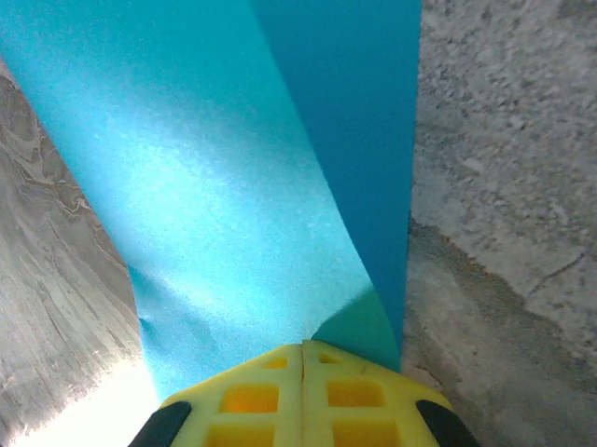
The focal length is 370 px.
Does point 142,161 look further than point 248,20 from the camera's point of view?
Yes

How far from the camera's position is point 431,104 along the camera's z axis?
6.7cm

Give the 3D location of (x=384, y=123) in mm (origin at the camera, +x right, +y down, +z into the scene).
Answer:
(16, -19, 70)

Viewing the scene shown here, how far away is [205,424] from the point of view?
0.058 metres

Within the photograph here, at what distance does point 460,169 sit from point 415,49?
0.077ft

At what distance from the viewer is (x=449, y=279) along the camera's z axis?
0.232 ft

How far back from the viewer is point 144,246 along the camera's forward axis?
0.412ft

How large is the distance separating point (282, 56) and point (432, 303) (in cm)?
6.0

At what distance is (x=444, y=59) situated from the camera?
6.4 centimetres

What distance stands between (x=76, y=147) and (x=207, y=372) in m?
0.098

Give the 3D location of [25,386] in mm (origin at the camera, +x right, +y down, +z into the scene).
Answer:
(-188, 112, 248)

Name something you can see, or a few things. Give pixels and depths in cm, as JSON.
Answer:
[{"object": "paper", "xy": [234, 186], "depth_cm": 9.3}]

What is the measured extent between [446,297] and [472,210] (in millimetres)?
18

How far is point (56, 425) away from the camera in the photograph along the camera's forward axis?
0.224 m

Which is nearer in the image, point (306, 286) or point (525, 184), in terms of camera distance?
point (525, 184)

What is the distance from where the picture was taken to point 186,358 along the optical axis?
12.3 centimetres

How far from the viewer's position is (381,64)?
67 mm
